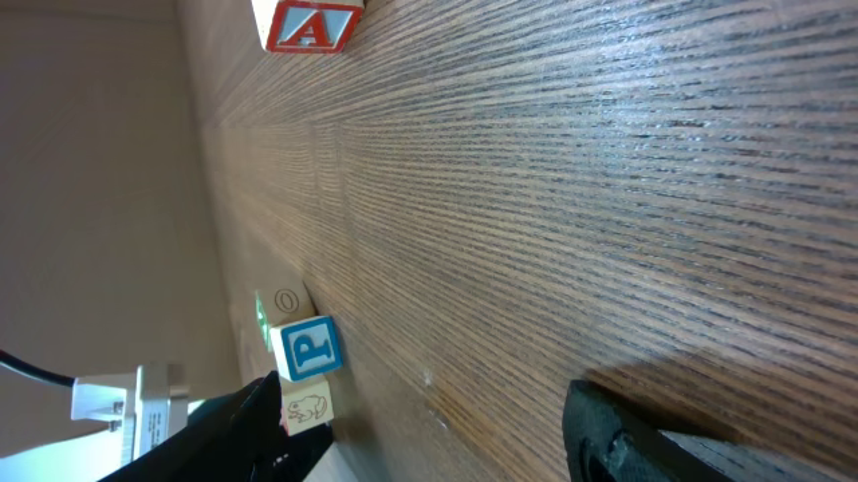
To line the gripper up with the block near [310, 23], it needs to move 3.9 centimetres to the left.
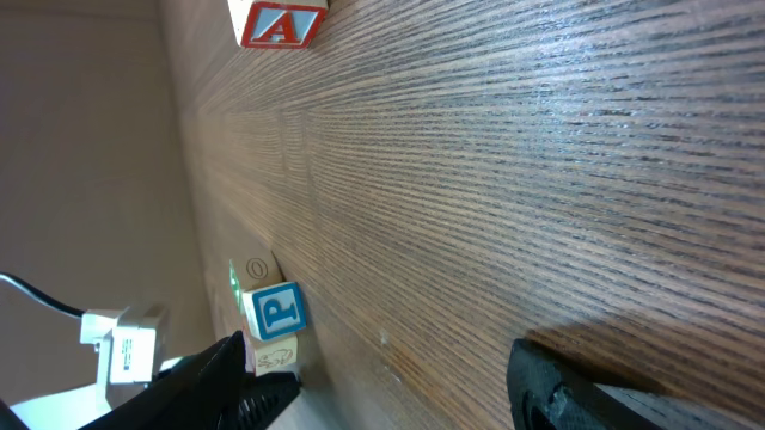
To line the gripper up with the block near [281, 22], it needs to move 3.7 centimetres to the left.
